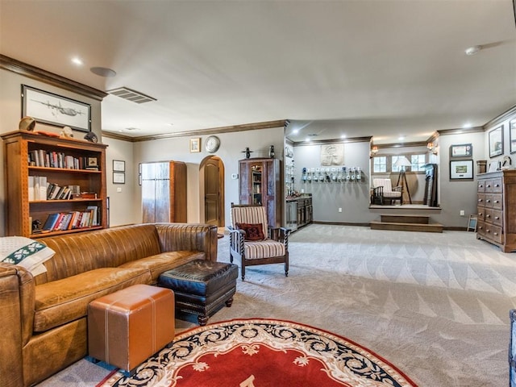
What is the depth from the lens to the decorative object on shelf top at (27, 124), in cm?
311.9
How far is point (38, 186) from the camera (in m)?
3.21
